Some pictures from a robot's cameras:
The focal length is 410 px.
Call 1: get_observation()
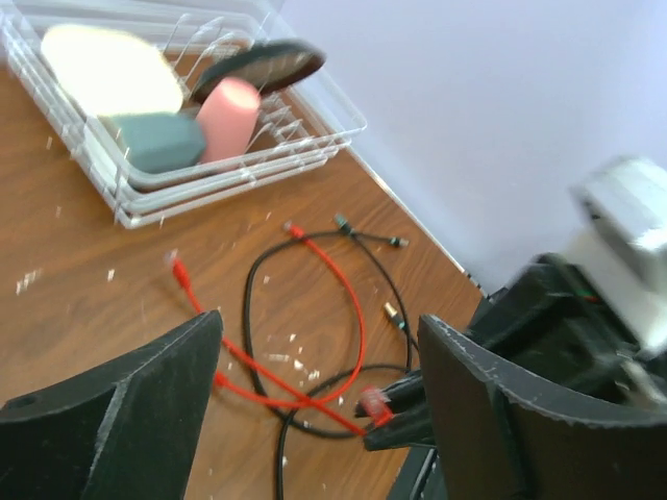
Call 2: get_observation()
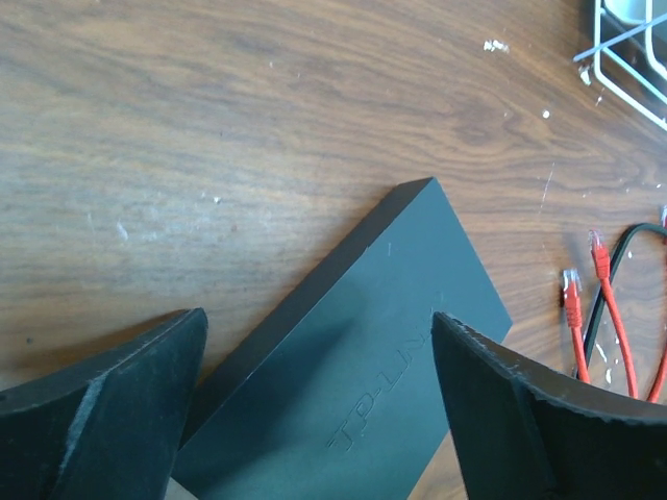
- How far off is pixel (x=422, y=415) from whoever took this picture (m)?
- Its depth is about 0.184 m.
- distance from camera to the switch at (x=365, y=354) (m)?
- It's about 0.166 m away.
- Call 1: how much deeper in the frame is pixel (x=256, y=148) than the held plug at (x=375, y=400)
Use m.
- 0.432 m behind.
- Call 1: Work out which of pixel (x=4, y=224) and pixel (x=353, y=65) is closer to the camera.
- Going with pixel (x=4, y=224).
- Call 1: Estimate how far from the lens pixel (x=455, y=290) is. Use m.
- It's about 0.761 m away.
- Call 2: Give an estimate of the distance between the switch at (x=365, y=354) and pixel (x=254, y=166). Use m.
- My estimate is 0.089 m.
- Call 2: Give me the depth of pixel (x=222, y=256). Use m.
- It's roughly 0.158 m from the lens.
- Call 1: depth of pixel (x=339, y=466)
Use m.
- 0.454 m, roughly.
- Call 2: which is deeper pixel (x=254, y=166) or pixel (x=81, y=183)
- Pixel (x=254, y=166) is the farther one.
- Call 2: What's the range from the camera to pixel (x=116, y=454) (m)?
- Roughly 0.087 m from the viewpoint.
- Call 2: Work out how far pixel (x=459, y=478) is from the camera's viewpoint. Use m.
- 0.236 m or so.
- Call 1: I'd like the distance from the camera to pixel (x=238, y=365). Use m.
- 0.452 m from the camera.
